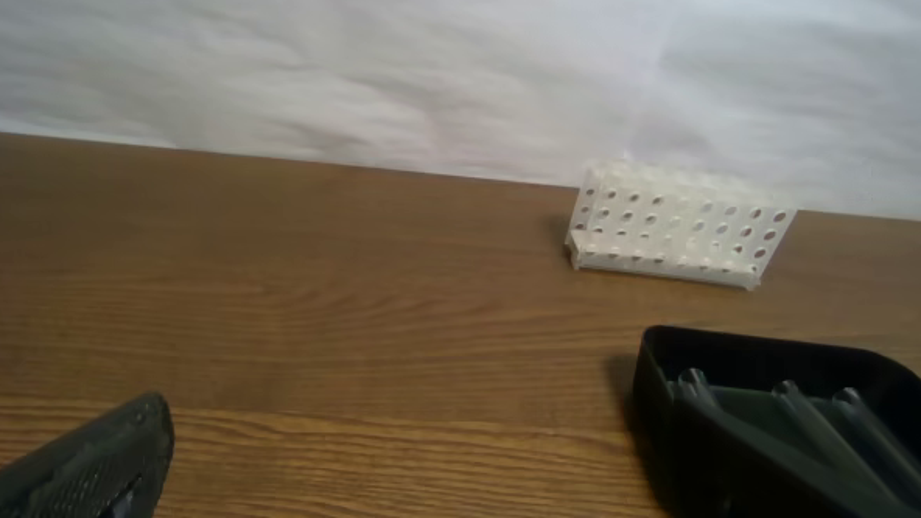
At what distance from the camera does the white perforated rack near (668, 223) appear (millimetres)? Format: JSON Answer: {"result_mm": 467}
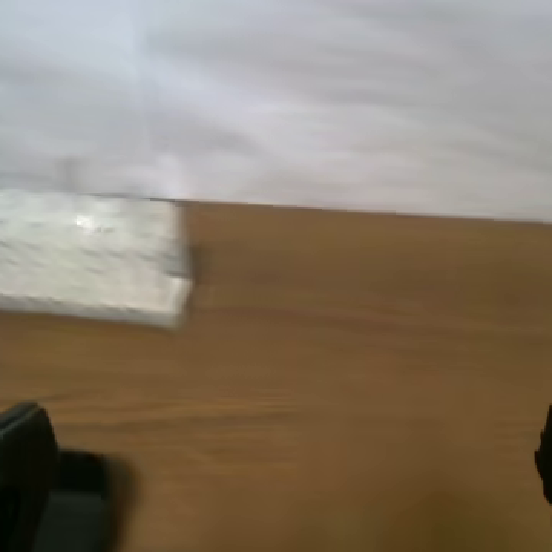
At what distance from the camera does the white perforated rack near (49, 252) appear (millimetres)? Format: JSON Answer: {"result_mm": 383}
